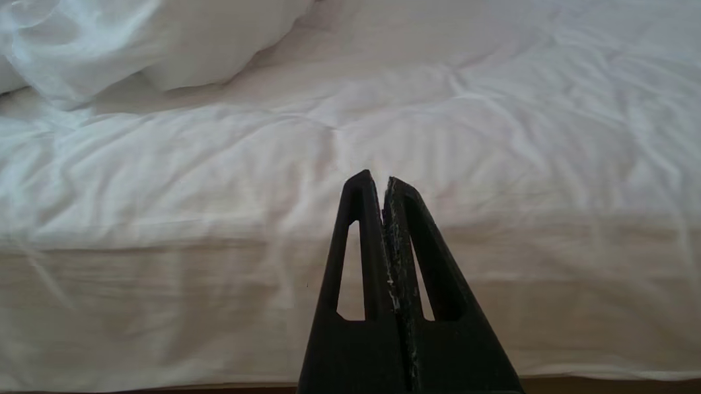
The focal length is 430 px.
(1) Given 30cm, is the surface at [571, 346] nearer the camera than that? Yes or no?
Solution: No
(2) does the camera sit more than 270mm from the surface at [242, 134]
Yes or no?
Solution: Yes
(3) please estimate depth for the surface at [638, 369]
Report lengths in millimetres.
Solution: 467mm
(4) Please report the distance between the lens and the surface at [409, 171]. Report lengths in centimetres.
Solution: 40.8cm
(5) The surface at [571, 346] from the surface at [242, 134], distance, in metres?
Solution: 0.412m
